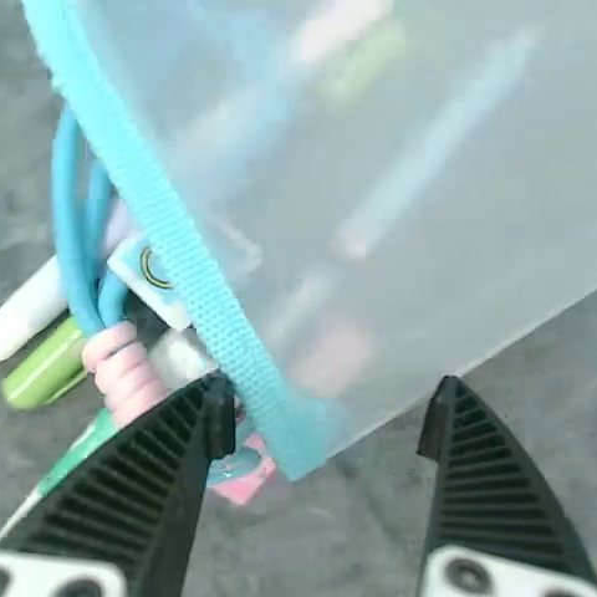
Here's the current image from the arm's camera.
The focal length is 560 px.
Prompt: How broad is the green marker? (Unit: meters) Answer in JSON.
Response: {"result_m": 0.014}

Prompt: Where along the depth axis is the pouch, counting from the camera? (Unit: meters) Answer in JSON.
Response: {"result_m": 0.157}

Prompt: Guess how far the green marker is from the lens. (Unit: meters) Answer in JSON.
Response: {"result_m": 0.149}

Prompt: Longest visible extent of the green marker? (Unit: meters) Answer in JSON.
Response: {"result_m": 0.026}

